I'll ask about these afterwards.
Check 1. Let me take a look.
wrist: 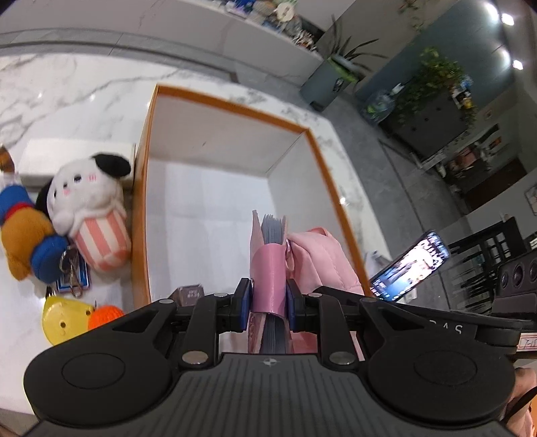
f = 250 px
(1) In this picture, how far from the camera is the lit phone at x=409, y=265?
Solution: Estimated at 352 millimeters.
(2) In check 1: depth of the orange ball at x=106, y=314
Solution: Approximately 166 millimeters.
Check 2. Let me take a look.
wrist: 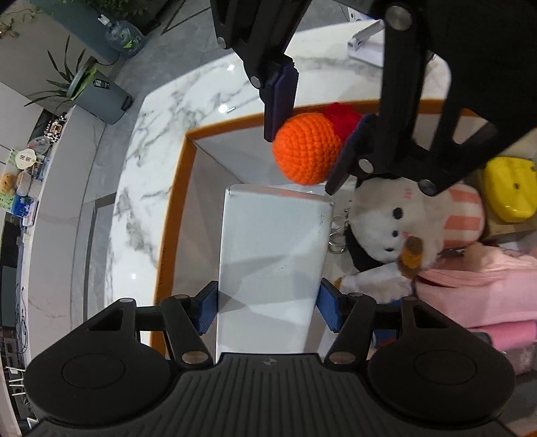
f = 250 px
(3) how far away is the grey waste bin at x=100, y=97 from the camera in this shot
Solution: About 1176 millimeters from the camera.
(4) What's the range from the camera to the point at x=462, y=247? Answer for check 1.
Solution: Approximately 2168 millimeters.
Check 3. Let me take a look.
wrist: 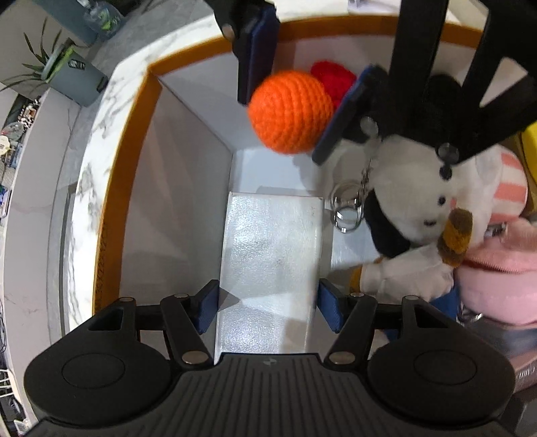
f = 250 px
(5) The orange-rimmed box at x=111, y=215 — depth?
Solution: Somewhere near 115 millimeters.
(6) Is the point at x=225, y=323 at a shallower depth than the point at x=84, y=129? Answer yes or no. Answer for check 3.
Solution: Yes.
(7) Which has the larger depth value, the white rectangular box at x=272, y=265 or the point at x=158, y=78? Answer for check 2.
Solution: The more distant is the point at x=158, y=78.
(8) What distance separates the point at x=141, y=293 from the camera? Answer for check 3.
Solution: It's 129 millimeters away.
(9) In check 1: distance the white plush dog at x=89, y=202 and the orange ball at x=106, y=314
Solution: Around 96 millimeters.
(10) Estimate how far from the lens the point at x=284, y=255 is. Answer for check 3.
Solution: It's roughly 120 millimeters from the lens.
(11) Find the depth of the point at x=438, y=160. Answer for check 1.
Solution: It's about 2961 millimeters away.
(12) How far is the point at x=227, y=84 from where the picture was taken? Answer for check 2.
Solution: Roughly 344 millimeters.
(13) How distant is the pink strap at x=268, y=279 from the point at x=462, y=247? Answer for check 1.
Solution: Just about 3021 millimeters.
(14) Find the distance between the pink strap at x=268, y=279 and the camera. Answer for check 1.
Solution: Maybe 130 millimeters.
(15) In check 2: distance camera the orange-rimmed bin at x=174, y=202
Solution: The camera is 178 millimeters from the orange-rimmed bin at x=174, y=202.
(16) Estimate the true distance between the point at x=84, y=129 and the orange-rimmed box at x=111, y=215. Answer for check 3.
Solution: It's about 1600 millimeters.
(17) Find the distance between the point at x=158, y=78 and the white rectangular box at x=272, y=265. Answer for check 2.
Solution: My estimate is 1682 millimeters.
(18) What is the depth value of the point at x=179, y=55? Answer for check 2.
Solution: Estimated at 1297 millimeters.
